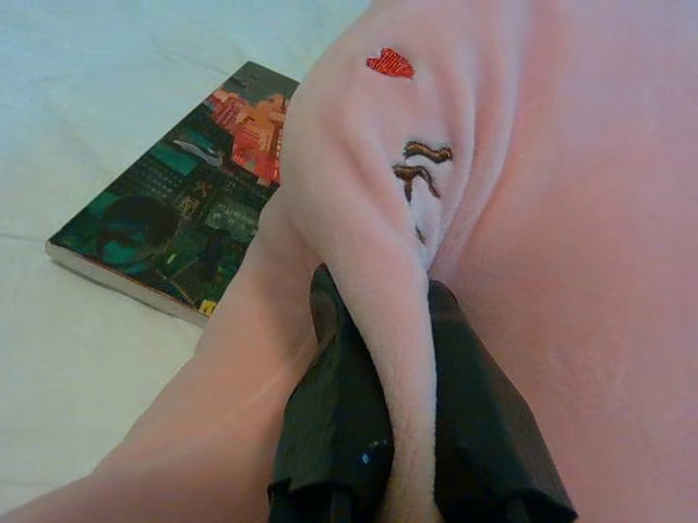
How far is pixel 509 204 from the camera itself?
9.7cm

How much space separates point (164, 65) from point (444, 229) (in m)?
0.23

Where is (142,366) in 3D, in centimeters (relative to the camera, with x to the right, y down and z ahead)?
(-7.4, 3.6, 15.5)

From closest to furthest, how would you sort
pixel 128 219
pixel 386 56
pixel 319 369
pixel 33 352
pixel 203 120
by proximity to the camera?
pixel 319 369 < pixel 386 56 < pixel 33 352 < pixel 128 219 < pixel 203 120

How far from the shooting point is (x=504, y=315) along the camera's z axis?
0.09 meters

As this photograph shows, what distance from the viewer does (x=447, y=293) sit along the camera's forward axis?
81 mm

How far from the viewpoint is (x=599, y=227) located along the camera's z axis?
9.5cm

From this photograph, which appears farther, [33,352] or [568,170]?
[33,352]

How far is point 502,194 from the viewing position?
3.84 inches

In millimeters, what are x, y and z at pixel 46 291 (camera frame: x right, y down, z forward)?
(-109, 10, 157)

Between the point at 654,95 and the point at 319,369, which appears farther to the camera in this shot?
the point at 654,95

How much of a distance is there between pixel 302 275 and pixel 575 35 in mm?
88

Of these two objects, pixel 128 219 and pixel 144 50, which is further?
pixel 144 50

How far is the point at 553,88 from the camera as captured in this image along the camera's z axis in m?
0.10

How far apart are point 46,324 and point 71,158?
81 millimetres

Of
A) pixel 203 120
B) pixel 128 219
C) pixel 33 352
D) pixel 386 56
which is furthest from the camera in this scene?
pixel 203 120

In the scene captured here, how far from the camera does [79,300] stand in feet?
0.52

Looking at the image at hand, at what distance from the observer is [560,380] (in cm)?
8.1

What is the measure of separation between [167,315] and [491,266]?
126 millimetres

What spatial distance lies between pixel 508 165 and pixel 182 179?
15.6 cm

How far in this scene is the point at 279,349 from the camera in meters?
0.10

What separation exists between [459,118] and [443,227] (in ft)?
0.08

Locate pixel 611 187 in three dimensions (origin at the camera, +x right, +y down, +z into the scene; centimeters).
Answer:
(5.9, -1.7, 9.9)
